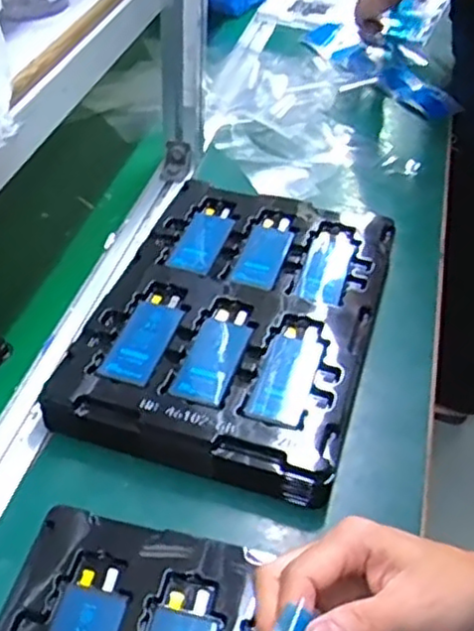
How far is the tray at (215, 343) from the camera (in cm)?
63.4
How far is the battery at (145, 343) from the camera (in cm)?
58.6
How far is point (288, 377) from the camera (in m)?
0.562
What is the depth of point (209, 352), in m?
0.575
